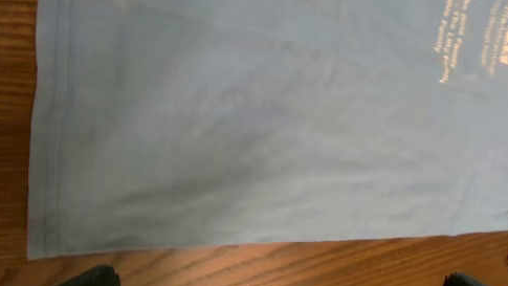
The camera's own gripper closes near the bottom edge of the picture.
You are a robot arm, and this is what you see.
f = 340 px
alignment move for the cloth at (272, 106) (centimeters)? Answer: 0.5 cm left, 0.7 cm up.
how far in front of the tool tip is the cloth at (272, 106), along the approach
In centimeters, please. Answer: About 14.6 cm.
